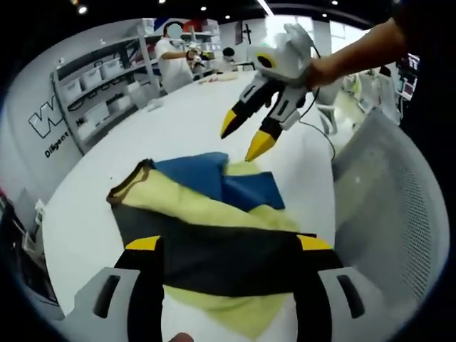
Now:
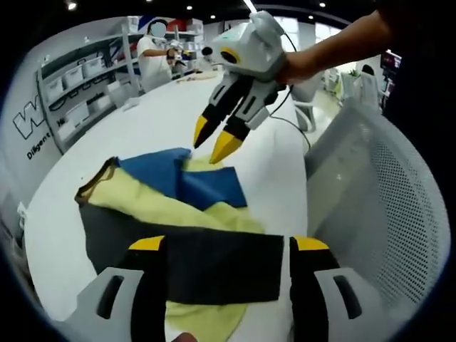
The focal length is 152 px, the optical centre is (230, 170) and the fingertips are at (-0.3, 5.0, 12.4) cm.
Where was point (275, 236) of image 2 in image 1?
[309, 234]
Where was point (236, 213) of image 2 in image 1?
[276, 214]
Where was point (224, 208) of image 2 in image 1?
[266, 210]
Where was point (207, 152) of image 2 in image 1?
[242, 152]
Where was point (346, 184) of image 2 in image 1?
[367, 190]
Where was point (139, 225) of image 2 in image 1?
[184, 226]
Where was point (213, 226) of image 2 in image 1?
[258, 226]
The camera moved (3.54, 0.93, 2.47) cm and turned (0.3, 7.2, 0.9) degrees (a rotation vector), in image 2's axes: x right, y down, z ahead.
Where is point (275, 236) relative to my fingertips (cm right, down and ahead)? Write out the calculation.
Same point in image 1: (309, 234)
Lens distortion: too large to triangulate
Depth by eye ≈ 17.6 cm
Right of the camera ≈ 5.8 cm
Down from the camera ≈ 8.5 cm
Offset = (right, down, depth) - fingertips = (5.8, 8.5, 17.6) - (-0.3, 5.0, 12.4) = (6.1, 3.5, 5.2) cm
Between the fingers? no
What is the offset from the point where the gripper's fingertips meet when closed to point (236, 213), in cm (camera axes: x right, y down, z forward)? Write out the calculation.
Same point in image 1: (276, 214)
Lens distortion: too large to triangulate
Depth by eye ≈ 19.9 cm
Right of the camera ≈ 0.7 cm
Down from the camera ≈ 5.8 cm
Offset = (right, down, depth) - fingertips = (0.7, 5.8, 19.9) - (-0.3, 5.0, 12.4) = (1.0, 0.8, 7.5) cm
Between the fingers? no
